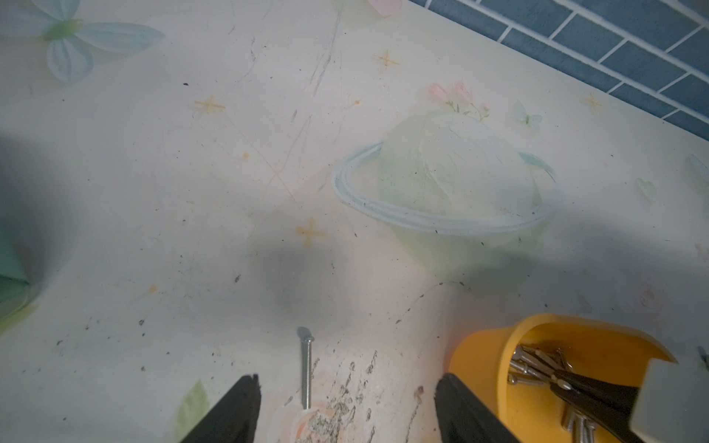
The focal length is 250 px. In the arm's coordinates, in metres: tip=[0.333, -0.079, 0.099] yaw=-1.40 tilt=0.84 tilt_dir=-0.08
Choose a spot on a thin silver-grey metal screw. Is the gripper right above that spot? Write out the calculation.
Thin silver-grey metal screw: pixel (306, 340)
Where the gripper would land: (312, 355)
Offset right in the picture ≈ -0.005 m
Offset up in the picture ≈ 0.010 m
Picture right, in the arm's axes = (cos(yaw), sin(yaw)) = (cos(-1.40), sin(-1.40)) = (0.170, -0.985)
Picture up, in the arm's axes = (-sin(yaw), cos(yaw)) = (0.985, 0.170)
Move = offset right × picture right + offset up × picture up = -0.005 × (0.170, -0.985) + 0.010 × (0.985, 0.170) = (0.009, 0.007) m
Target = tip + move = (0.333, -0.079) + (0.009, 0.007) = (0.342, -0.072) m
Length of the move = √(0.009² + 0.007²) = 0.011 m
Lined up (within 0.02 m)? 0.011 < 0.02, so yes
